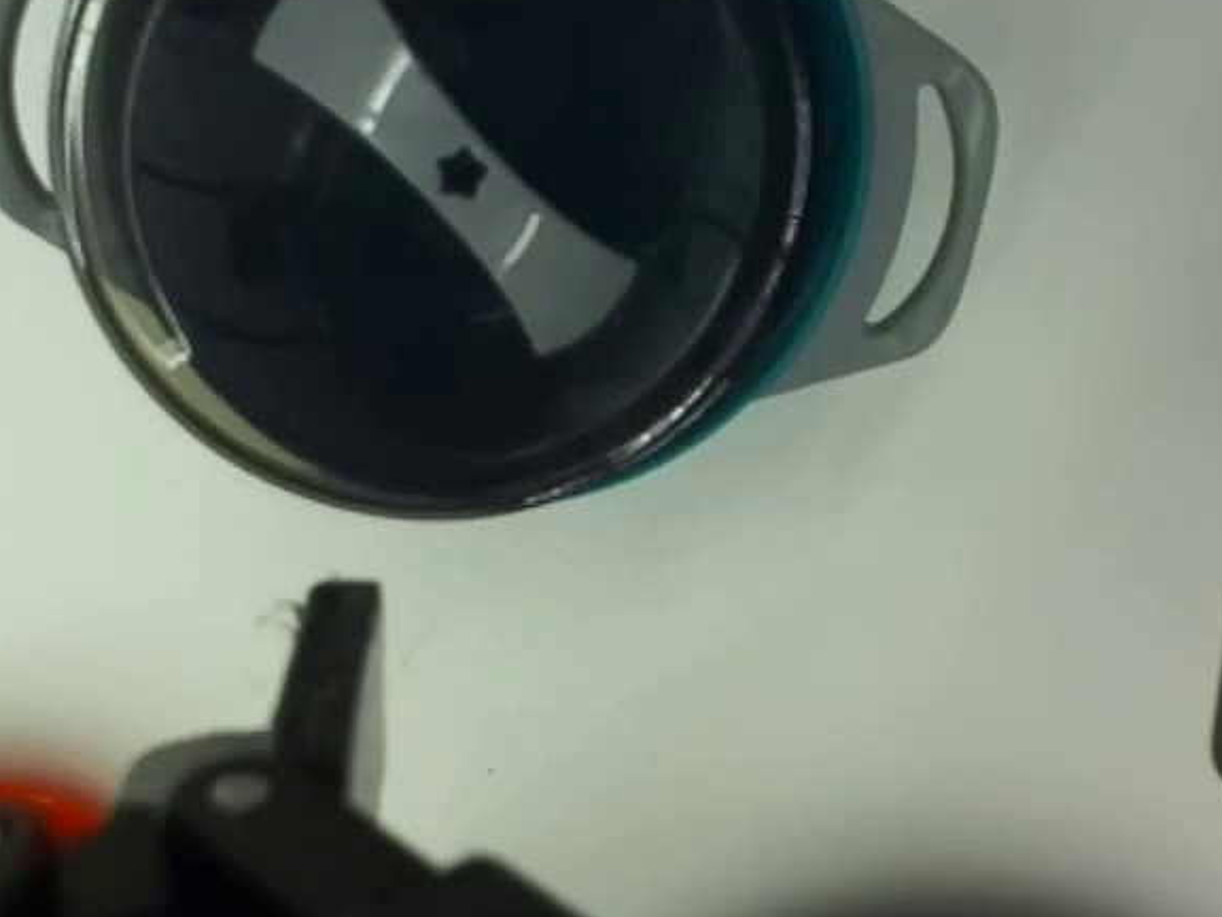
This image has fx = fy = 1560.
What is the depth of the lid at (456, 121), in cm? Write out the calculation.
True span ≈ 10.7 cm
Endpoints: (65, 81), (812, 158)
Span in the image = √((812 − 65)² + (158 − 81)²) = 751 px
Depth = focal length × true span / span in the image = 1560 × 10.7 / 751 = 22.2 cm
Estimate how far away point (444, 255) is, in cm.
22.0
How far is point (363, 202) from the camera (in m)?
0.218
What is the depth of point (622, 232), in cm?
22.7
